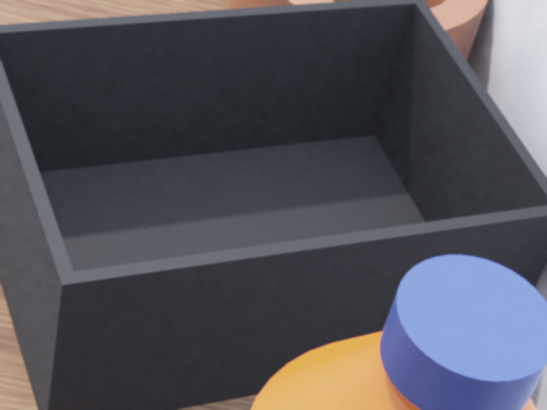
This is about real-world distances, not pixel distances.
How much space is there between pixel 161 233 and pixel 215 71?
6.0cm

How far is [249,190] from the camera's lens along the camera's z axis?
0.49 metres

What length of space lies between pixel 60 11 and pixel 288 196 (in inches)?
5.23

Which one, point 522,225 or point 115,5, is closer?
point 522,225

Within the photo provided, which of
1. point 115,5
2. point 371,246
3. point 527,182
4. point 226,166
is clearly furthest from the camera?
point 115,5

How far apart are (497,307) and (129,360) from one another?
166 millimetres

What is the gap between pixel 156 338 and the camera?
15.18 inches

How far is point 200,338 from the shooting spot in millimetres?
393

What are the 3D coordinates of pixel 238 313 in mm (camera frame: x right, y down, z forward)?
(-10, 31, 391)

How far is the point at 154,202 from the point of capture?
47.4cm

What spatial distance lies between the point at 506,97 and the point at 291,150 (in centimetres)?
8.2

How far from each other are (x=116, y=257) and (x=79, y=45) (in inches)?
2.82

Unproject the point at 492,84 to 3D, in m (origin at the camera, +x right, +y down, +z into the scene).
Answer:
(0.085, -0.047, 0.520)

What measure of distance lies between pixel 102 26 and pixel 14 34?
0.093ft

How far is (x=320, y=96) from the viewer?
1.631 ft

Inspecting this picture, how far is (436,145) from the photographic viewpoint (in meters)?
0.48

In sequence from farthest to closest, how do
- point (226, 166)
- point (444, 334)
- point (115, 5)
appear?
point (115, 5), point (226, 166), point (444, 334)

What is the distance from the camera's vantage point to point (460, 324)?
0.24 m

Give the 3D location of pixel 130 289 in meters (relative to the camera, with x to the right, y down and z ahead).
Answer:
(-0.039, 0.023, 0.366)

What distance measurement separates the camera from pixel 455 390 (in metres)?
0.23

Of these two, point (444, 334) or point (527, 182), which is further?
point (527, 182)

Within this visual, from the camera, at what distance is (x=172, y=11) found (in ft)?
1.84

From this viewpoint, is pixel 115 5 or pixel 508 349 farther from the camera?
pixel 115 5
